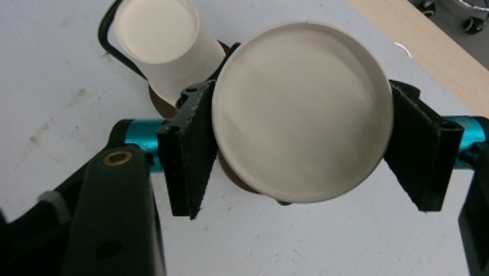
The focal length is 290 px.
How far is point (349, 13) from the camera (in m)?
0.359
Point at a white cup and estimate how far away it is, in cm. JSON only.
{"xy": [167, 41], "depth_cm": 18.6}
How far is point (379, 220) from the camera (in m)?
0.326
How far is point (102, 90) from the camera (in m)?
0.321
